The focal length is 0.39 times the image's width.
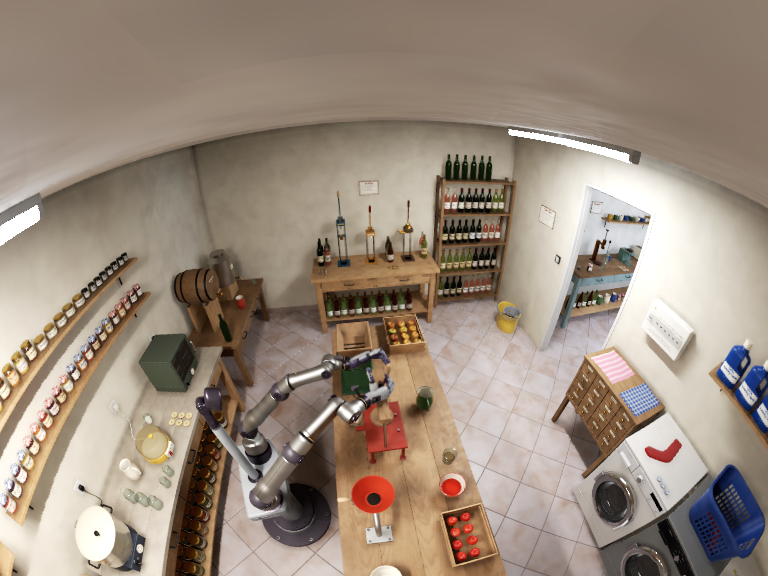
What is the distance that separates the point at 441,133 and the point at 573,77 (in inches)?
136.76

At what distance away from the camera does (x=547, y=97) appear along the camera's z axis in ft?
0.58

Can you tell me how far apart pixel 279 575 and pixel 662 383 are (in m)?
3.07

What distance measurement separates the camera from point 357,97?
0.962 ft

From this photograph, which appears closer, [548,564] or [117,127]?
[117,127]

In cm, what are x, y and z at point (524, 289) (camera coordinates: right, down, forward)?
(177.5, 1.9, 350.9)

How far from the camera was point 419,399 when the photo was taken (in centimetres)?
164.5

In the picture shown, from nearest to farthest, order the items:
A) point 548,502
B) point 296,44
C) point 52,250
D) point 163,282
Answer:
point 296,44, point 52,250, point 548,502, point 163,282

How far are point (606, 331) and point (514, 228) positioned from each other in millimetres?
2030

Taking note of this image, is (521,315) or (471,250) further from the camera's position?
(471,250)

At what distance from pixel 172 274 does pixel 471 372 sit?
3.23 meters

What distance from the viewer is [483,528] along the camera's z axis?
40.51 inches

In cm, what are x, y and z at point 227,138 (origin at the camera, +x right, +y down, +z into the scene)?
(-175.3, -167.5, 275.6)

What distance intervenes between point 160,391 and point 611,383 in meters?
3.39

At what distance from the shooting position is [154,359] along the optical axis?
1.63m

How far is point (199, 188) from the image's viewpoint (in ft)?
9.78

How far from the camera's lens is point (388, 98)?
317 millimetres

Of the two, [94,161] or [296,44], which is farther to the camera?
[94,161]

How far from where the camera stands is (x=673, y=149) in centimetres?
26.6

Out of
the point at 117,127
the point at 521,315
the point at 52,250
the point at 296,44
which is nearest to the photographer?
the point at 296,44

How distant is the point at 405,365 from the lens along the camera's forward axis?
6.603ft

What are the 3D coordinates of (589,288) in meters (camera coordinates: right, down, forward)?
(3.245, 0.008, 3.972)

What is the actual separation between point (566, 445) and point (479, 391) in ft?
3.46
